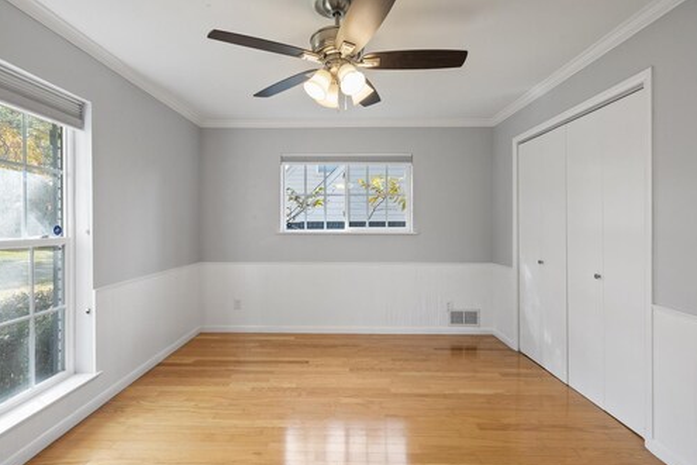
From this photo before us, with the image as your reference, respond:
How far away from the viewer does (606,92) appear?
2679mm

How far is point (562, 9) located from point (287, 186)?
3162mm

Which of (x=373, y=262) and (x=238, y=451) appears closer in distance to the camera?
(x=238, y=451)

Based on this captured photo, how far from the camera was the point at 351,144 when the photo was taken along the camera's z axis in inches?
181

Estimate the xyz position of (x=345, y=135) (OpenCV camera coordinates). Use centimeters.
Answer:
(-4, -110, 460)

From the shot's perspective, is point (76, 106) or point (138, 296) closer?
point (76, 106)

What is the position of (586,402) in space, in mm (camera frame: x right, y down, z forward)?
(1702, 1217, 2969)

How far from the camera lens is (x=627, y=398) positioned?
2612mm

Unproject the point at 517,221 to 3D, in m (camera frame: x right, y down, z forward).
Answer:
(1.66, -0.10, 4.05)

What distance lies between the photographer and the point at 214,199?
182 inches

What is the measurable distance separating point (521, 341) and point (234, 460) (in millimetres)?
2953

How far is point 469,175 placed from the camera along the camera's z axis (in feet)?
15.3

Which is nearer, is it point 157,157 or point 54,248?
point 54,248

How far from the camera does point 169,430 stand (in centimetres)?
246

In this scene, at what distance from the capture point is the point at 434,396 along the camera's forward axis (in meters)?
3.02

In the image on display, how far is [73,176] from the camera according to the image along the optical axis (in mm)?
2617

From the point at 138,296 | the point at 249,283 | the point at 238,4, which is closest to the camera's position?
the point at 238,4

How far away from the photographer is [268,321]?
4638 mm

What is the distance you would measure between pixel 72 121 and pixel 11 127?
377 mm

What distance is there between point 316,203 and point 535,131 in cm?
237

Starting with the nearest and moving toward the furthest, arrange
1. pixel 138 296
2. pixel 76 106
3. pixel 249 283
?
pixel 76 106, pixel 138 296, pixel 249 283

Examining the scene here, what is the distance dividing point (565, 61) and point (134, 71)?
324cm

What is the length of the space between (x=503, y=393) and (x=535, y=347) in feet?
2.88
